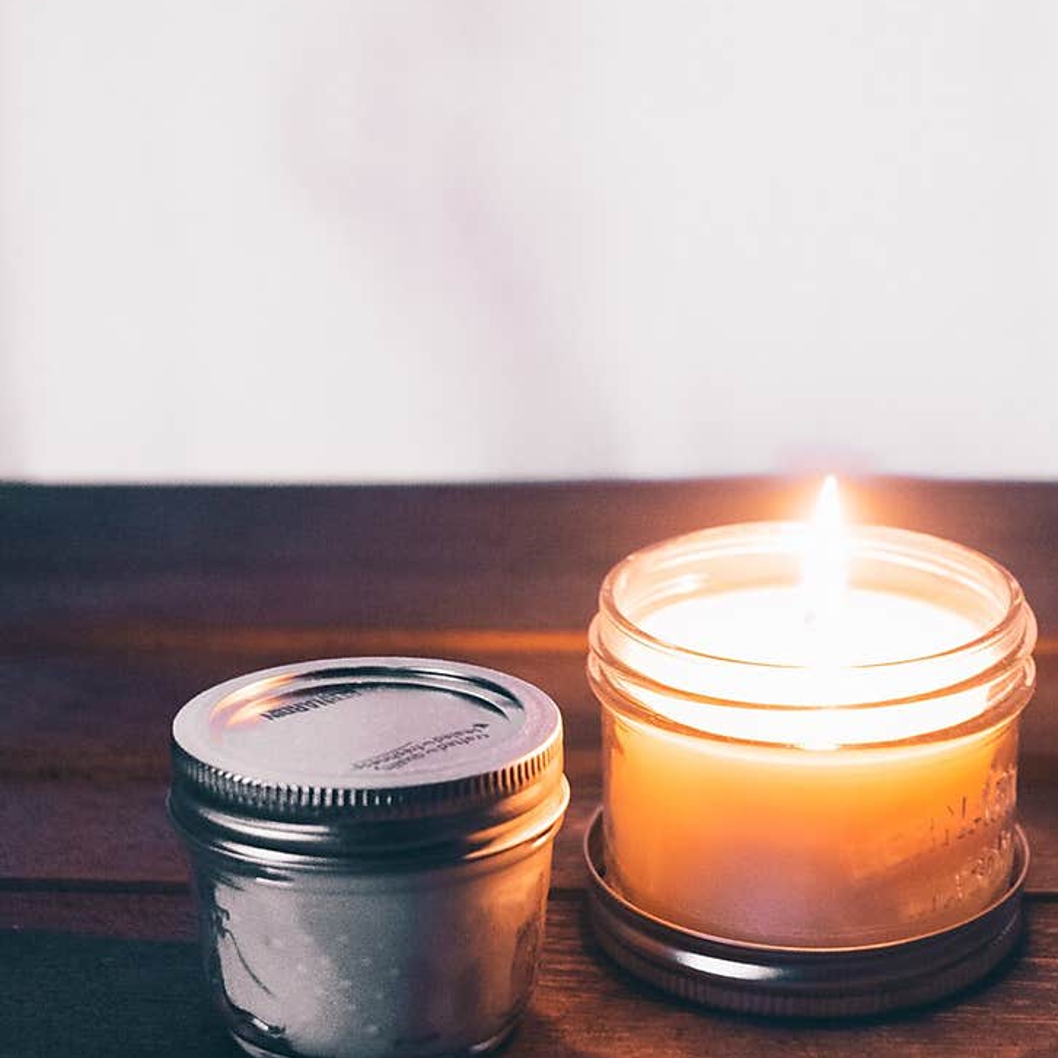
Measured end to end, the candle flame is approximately 3.5 centimetres.
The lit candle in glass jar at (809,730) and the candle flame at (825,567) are 5.1 centimetres apart.
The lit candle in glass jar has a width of 8.4 centimetres.
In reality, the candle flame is 1.0 centimetres wide.
